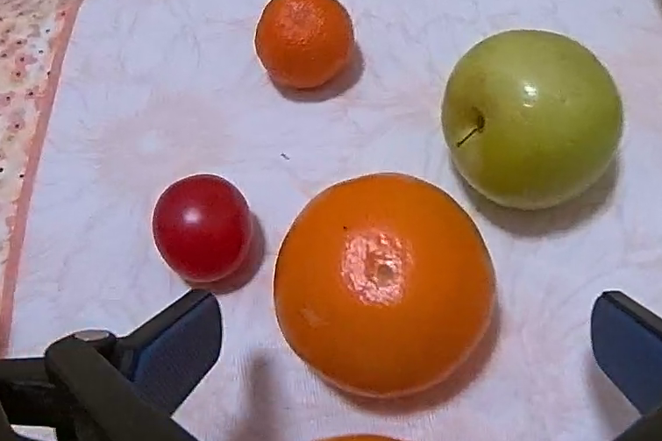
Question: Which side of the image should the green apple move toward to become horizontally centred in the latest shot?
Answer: left

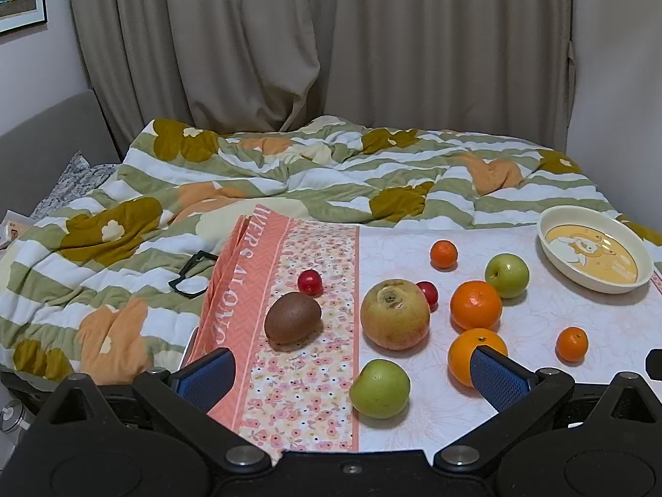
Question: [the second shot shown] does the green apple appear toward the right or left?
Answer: right

